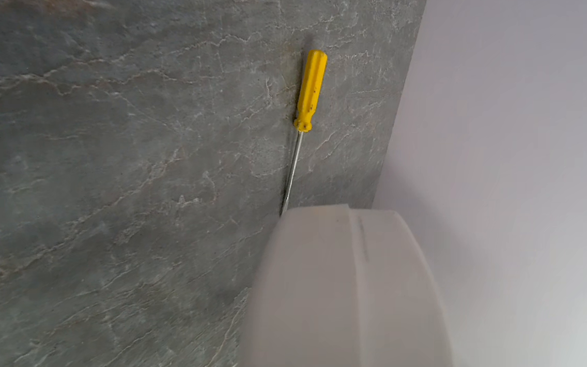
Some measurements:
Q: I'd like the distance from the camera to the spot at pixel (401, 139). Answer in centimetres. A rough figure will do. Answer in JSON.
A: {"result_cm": 62}
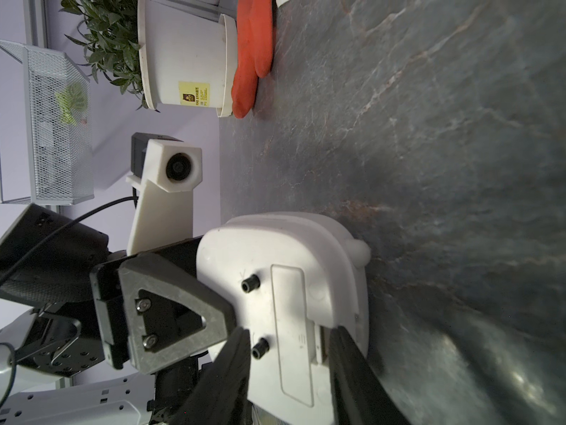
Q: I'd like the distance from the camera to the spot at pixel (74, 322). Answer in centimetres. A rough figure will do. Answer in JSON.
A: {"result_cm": 20}
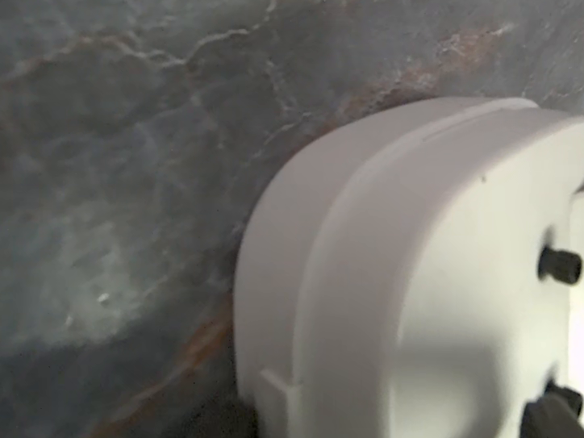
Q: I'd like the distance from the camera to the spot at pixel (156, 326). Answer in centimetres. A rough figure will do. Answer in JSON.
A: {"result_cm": 10}
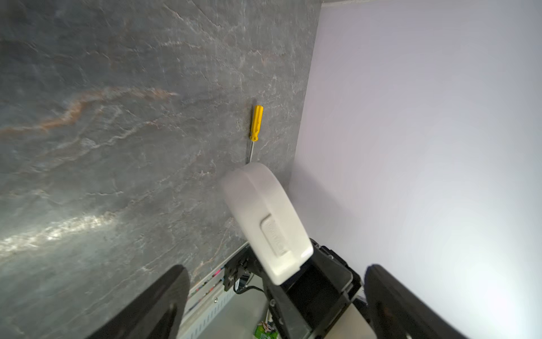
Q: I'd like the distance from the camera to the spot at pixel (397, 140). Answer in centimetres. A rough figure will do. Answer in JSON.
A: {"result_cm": 59}
